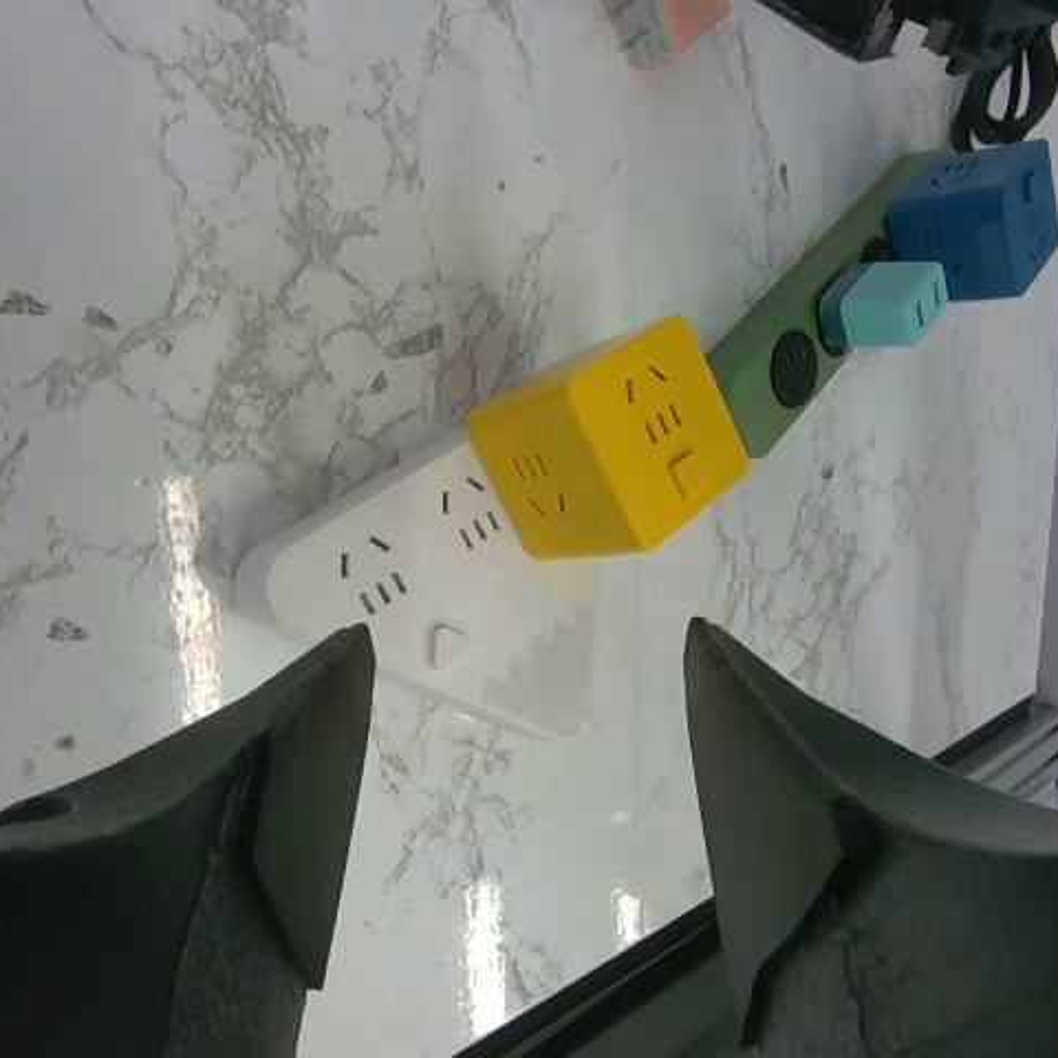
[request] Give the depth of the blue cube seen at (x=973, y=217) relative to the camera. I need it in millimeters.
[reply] 417 mm.
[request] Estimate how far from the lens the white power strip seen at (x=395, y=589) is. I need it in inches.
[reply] 11.0 in.
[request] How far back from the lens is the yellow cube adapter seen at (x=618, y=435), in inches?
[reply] 10.2 in.
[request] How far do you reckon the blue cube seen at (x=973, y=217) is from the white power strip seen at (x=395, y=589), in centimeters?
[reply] 33.9 cm.
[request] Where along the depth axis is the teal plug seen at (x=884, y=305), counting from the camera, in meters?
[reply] 0.390 m.
